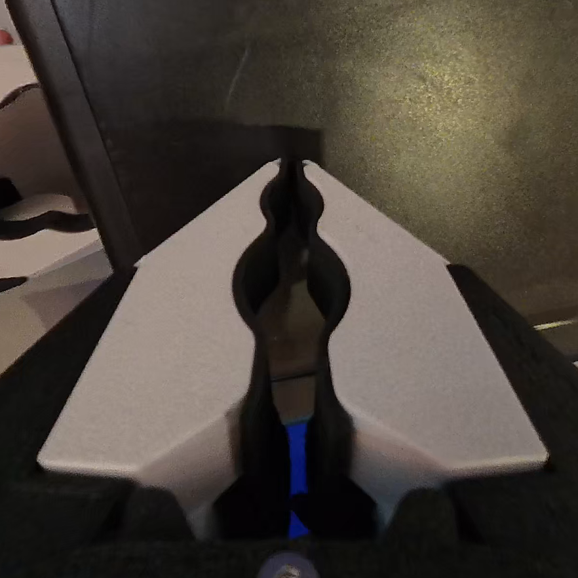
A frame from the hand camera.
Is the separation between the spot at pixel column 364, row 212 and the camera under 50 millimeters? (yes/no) No
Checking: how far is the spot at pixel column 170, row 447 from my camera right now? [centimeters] About 6.9 centimeters from the camera.
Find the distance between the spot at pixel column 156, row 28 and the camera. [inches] That's 5.1 inches.
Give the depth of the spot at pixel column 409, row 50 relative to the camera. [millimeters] Around 134 millimeters.
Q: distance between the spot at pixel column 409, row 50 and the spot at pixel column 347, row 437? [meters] Roughly 0.107 meters in a straight line.
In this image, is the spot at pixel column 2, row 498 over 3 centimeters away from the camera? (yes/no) Yes
